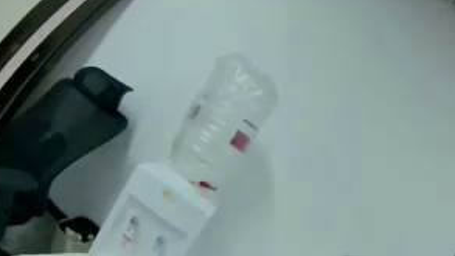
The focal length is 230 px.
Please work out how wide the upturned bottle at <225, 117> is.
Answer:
around 24.1cm
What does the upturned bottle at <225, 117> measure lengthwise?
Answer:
around 44.5cm
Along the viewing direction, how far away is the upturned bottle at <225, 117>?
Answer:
around 74.8cm
